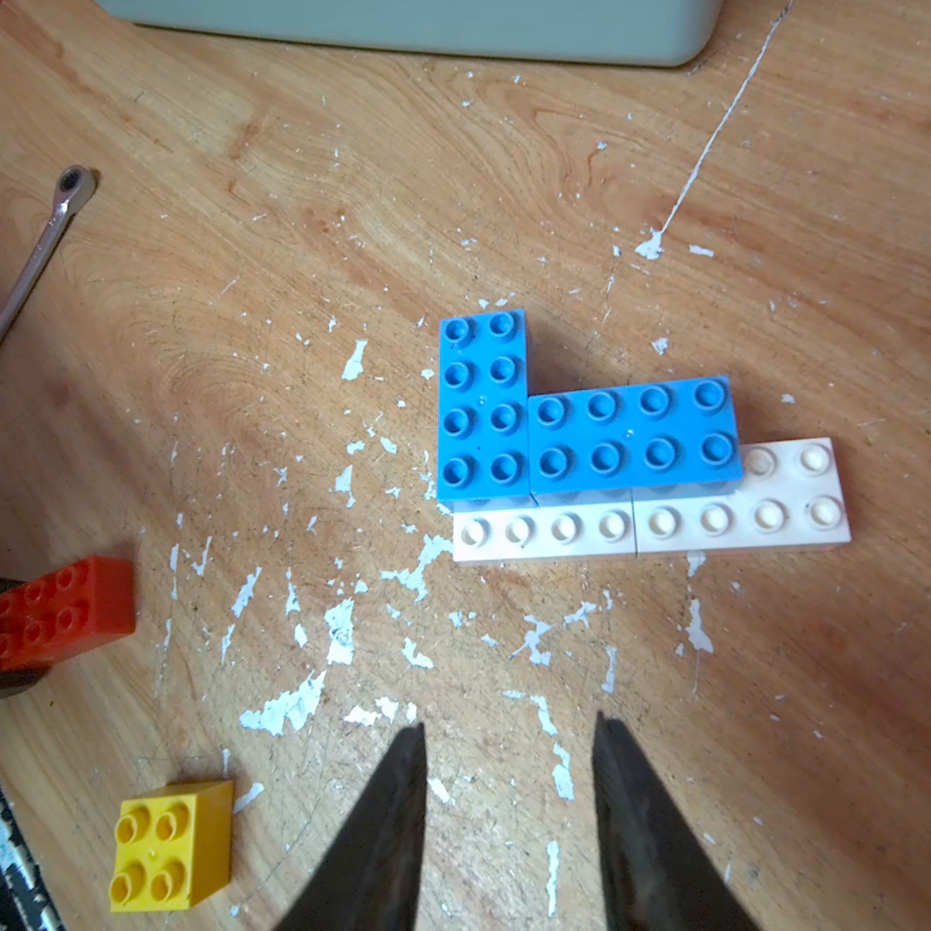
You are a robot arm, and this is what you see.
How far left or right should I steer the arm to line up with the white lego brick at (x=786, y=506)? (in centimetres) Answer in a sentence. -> The lateral offset of the white lego brick at (x=786, y=506) from the gripper fingertips is 9.1 centimetres to the right.
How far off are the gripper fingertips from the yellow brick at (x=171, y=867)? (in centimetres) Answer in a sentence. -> The gap from the gripper tips to the yellow brick at (x=171, y=867) is around 16.6 centimetres.
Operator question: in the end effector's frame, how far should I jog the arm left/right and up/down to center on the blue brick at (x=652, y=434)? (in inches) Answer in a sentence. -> The alignment correction needed for the blue brick at (x=652, y=434) in the end effector's frame is 1.7 inches to the right and 0.8 inches up.
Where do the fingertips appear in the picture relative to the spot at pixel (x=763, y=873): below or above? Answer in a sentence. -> In the picture, the fingertips are above the spot at pixel (x=763, y=873).
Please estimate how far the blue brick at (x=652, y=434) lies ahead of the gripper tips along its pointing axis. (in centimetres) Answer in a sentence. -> Moving straight along its axis, the tool tip reaches the level of the blue brick at (x=652, y=434) after 8.7 centimetres.
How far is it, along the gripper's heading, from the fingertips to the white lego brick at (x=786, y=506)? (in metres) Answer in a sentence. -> Along where the gripper points, the separation between its tips and the white lego brick at (x=786, y=506) is 0.087 metres.
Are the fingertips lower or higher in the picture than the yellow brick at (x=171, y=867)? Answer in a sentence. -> In the picture, the fingertips appear higher than the yellow brick at (x=171, y=867).
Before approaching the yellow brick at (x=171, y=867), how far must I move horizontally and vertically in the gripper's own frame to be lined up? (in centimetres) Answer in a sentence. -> To center the yellow brick at (x=171, y=867) on the tool axis, the gripper moves 11.8 centimetres to the left and 11.0 centimetres down.
